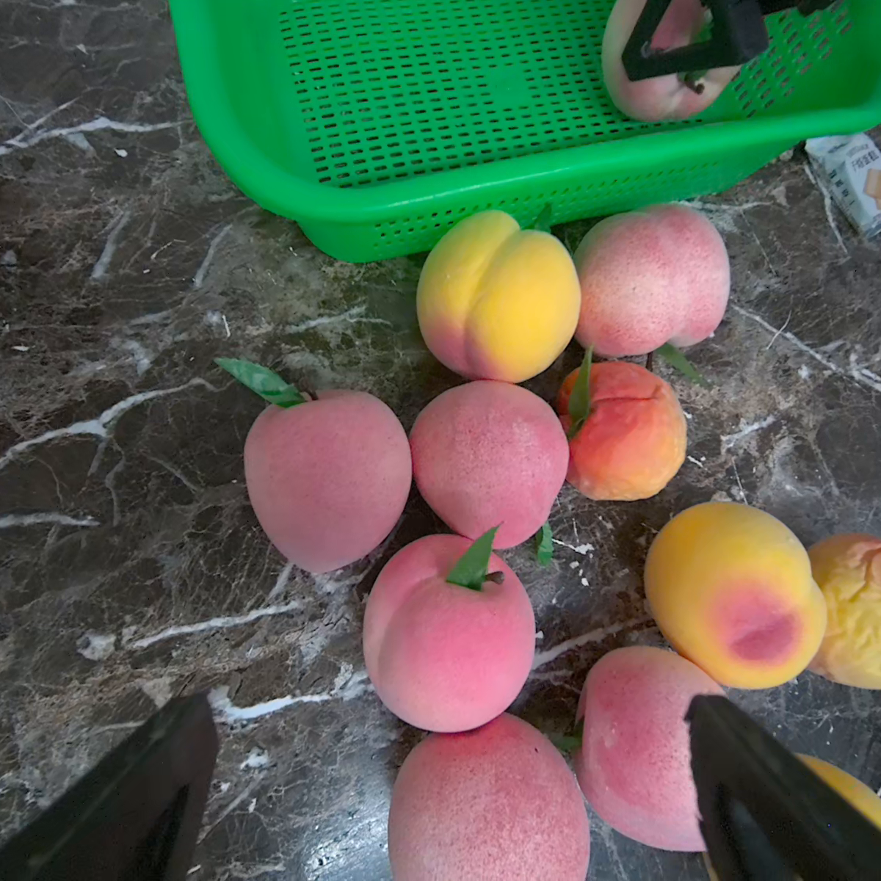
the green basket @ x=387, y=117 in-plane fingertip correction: Left 3.9cm, up 11.6cm
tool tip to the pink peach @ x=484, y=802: 12.4cm
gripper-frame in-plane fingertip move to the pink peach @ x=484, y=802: Right 1.4cm, down 11.3cm
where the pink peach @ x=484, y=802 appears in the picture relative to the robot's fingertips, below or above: Below
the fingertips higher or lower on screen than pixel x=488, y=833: Higher
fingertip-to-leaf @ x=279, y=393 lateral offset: Left 7.4cm
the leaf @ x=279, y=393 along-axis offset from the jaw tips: 14.1cm
